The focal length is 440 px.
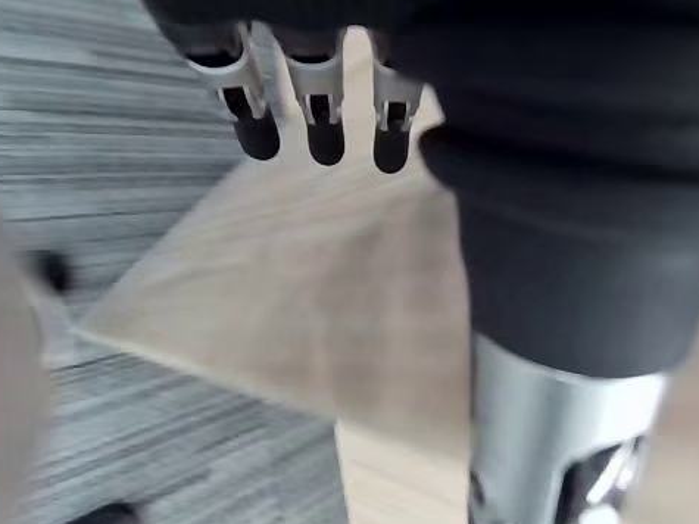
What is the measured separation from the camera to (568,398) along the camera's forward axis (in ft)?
0.204

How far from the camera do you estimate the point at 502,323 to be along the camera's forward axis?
6.7 centimetres

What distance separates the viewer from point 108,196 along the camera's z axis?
0.602m

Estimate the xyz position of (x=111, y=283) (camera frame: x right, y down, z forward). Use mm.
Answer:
(-300, 26, 598)

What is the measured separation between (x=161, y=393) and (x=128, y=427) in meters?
0.051

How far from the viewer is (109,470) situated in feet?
1.939

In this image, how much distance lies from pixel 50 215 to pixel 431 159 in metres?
0.628

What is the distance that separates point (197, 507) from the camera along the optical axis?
644mm

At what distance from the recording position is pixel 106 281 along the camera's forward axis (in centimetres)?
59.6

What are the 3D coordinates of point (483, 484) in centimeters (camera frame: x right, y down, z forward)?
(2.3, 3.7, 7.4)

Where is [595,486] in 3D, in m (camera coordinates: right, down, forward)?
(0.036, 0.033, 0.064)

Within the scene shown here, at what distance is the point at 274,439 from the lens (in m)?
0.706

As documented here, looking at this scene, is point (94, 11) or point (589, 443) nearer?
point (589, 443)

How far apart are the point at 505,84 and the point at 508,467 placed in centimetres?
5.6

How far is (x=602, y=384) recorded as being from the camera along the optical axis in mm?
61

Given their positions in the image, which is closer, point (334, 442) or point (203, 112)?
point (203, 112)

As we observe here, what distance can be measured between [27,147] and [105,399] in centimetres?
31.7

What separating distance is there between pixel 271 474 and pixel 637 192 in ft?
2.451

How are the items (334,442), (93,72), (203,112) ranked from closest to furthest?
(93,72) < (203,112) < (334,442)

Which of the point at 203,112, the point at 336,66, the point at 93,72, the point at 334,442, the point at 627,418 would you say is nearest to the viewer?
the point at 627,418

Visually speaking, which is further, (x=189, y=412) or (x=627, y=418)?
(x=189, y=412)

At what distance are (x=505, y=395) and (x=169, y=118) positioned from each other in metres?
0.678

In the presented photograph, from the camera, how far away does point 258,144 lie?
6.01 inches
